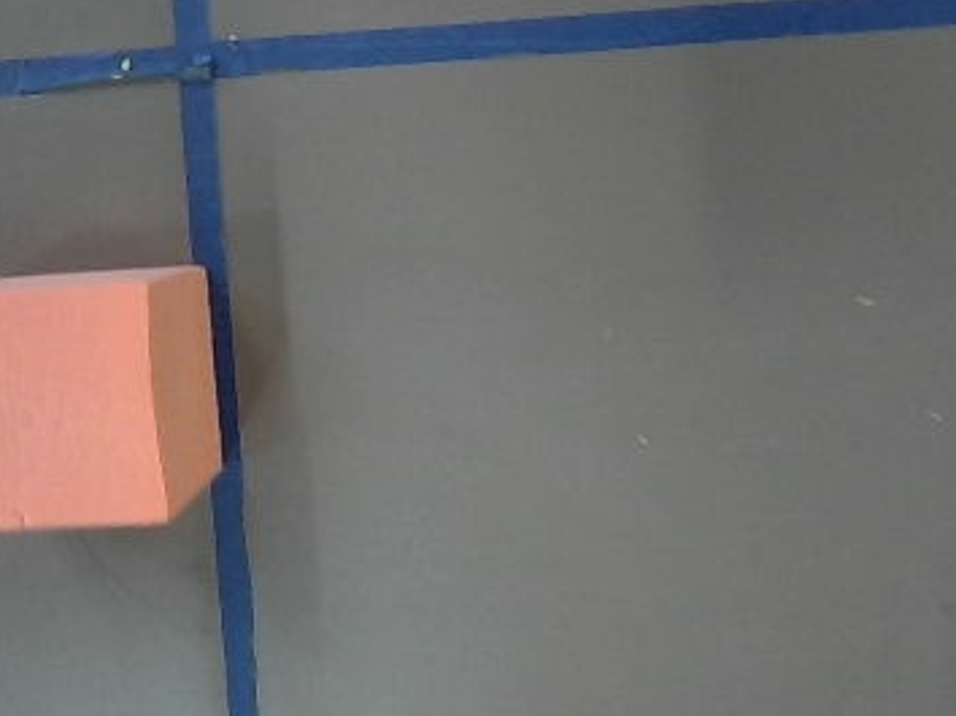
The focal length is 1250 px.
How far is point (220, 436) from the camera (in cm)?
35.9
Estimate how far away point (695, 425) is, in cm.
35.6
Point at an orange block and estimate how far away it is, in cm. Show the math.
Location: (68, 385)
Edges: (54, 277), (75, 525)
Span in the image = sqrt((75 - 54)**2 + (525 - 277)**2) = 249 px
Actual span ~ 6.1 cm
Distance from the camera = focal length * actual span / span in the image = 1250 * 6.1 / 249 = 30.6 cm
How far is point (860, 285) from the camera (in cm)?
34.7
